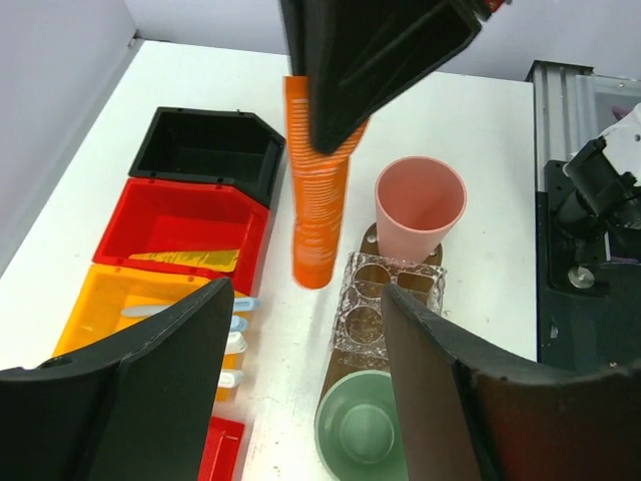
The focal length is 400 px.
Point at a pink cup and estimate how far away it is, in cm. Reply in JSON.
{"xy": [421, 205], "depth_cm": 45.4}
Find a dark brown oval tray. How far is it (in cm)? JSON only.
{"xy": [366, 241], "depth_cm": 50.2}
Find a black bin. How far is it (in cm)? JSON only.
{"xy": [206, 150], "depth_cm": 60.9}
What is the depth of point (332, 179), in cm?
19.6
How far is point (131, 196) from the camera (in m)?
0.497
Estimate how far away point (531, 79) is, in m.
0.663
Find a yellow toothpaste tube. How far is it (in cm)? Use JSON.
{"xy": [190, 261], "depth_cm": 48.5}
